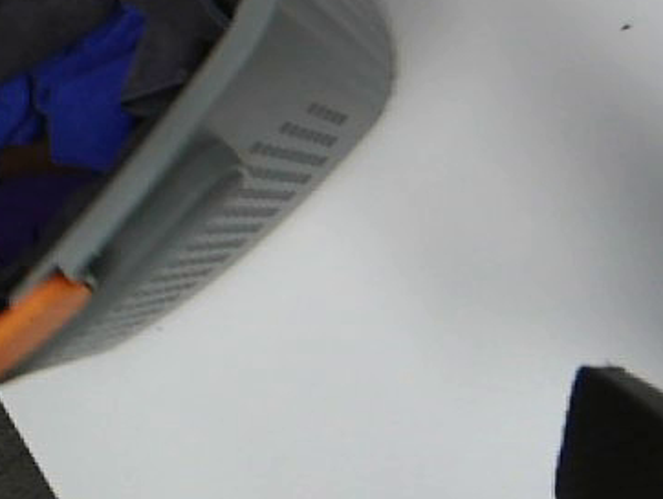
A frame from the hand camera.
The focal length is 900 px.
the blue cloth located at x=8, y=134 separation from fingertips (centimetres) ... 32.8
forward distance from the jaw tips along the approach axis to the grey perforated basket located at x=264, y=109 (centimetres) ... 17.4
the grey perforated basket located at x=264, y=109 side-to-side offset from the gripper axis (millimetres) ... right 21
